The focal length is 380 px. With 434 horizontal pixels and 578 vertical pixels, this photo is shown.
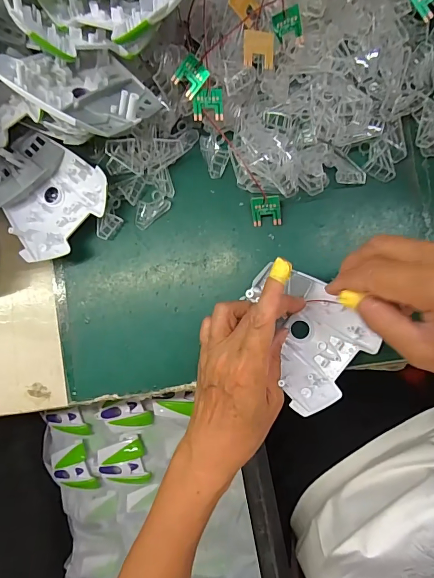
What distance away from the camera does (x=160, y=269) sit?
1.174 ft

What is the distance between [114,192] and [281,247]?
0.165 meters

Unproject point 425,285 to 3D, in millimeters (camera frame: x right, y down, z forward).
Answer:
(106, -2, 194)

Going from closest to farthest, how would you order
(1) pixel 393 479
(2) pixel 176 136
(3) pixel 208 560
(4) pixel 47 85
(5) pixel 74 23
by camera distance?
(5) pixel 74 23 → (4) pixel 47 85 → (2) pixel 176 136 → (1) pixel 393 479 → (3) pixel 208 560

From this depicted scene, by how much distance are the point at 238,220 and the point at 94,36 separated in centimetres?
17.7

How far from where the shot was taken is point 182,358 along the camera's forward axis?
35.3 cm

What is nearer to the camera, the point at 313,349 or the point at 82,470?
the point at 313,349

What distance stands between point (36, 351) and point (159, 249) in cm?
16.0

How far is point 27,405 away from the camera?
37.6 centimetres

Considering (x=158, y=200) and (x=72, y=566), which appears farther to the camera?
(x=72, y=566)

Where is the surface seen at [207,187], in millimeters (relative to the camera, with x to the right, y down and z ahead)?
(-9, -93, 351)

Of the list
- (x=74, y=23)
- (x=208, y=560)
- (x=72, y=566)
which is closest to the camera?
(x=74, y=23)

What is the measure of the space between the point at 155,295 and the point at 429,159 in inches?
10.37

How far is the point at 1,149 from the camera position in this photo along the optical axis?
34.7 centimetres

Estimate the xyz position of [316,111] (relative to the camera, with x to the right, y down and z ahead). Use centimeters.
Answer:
(8.1, -14.5, 31.1)

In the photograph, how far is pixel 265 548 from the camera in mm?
370

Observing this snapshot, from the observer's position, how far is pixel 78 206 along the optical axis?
1.147 ft

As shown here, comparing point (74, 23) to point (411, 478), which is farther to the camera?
point (411, 478)

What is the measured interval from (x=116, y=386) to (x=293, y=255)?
0.674 ft

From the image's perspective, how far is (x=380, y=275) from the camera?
0.214 metres

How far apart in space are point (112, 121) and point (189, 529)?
1.017ft

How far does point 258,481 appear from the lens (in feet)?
1.225

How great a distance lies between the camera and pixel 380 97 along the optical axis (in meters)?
0.305
